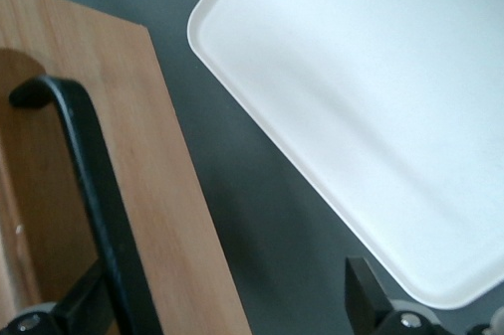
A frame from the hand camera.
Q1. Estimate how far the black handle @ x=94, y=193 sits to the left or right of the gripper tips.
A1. Left 4 cm.

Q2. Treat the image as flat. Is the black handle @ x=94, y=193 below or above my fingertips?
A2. Above.

